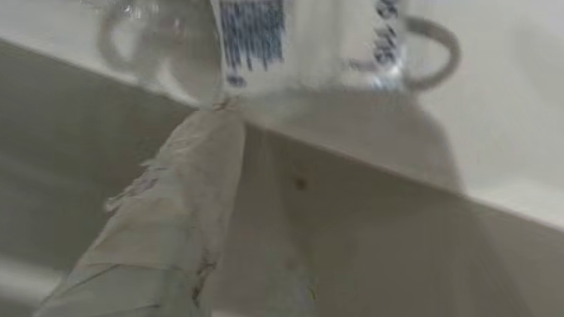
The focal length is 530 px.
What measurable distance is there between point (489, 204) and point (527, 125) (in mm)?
65

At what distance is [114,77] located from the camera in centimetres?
32.4

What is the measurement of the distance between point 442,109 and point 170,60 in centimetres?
16.2

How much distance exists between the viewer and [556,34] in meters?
0.28

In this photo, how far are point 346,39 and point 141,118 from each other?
0.444 ft

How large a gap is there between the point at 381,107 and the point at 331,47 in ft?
0.28

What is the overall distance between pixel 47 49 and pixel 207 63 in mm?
87

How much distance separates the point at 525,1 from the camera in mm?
271

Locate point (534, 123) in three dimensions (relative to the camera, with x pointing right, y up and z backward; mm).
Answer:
(158, 22, -312)

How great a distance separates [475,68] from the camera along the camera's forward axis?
0.974 ft

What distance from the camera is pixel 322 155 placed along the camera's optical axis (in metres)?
0.34

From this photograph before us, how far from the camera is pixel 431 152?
1.088 ft

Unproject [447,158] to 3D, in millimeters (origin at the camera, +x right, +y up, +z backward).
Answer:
(107, 0, -333)

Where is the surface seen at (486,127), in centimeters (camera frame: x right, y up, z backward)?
(12.8, 1.9, -31.8)

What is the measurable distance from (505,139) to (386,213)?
0.294ft

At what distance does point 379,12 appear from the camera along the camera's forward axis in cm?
23.5

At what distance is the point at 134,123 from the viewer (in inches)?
12.40

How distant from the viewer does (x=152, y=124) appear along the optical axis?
31.7cm
